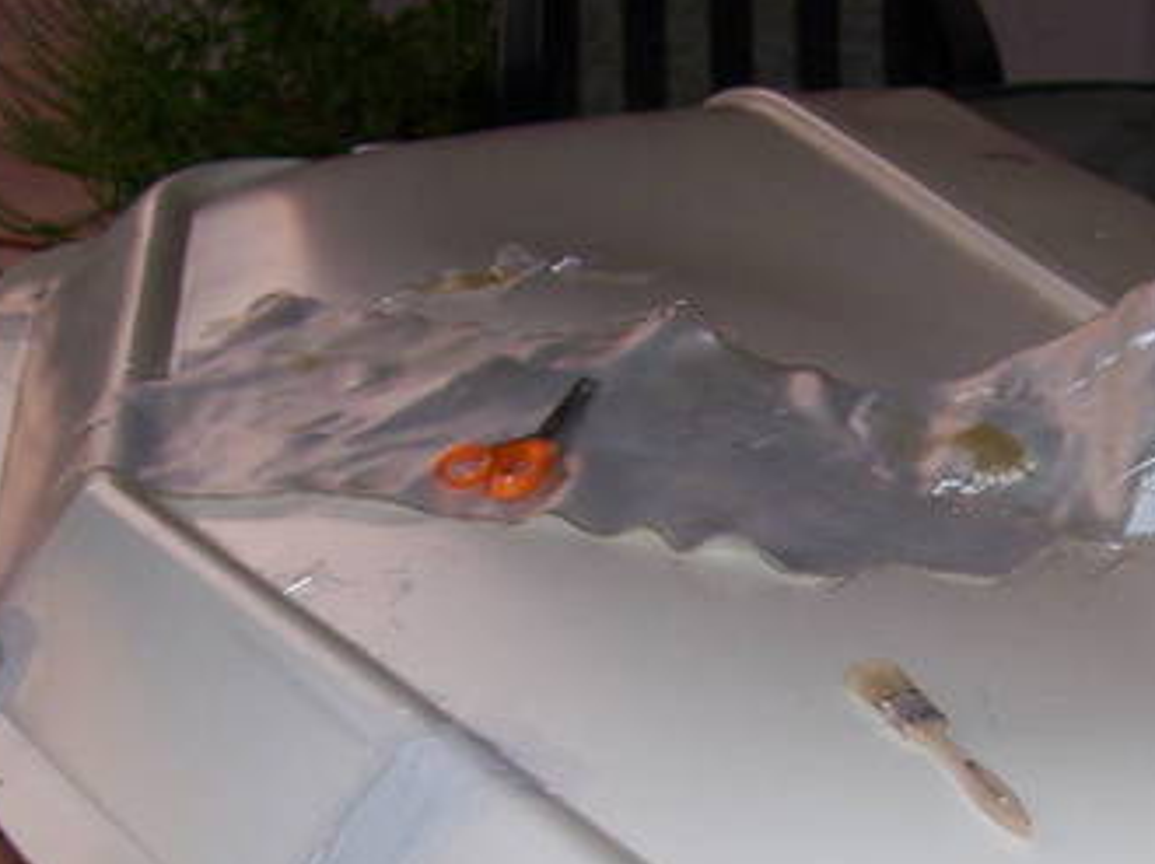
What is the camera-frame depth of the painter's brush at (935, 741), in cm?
137.8
